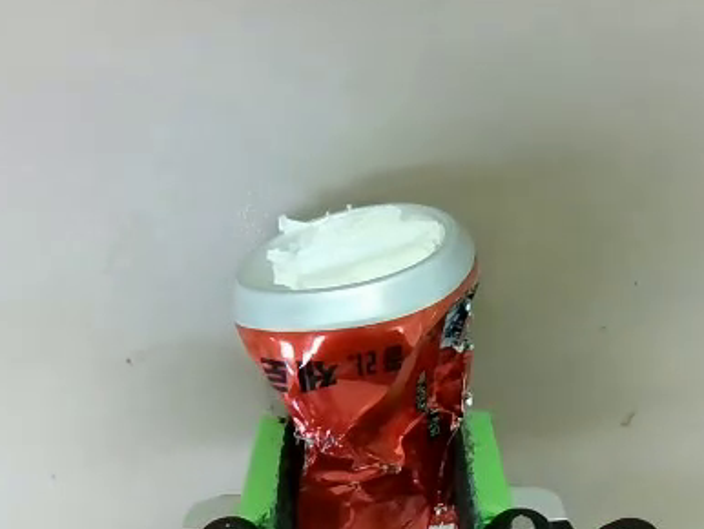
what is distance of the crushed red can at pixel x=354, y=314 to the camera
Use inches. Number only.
4.7
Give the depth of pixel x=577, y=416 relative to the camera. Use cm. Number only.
18.0
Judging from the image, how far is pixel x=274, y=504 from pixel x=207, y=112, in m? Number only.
0.096
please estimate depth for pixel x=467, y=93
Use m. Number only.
0.156
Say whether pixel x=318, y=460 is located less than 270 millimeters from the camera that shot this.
Yes
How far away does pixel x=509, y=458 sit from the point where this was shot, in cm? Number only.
18.4
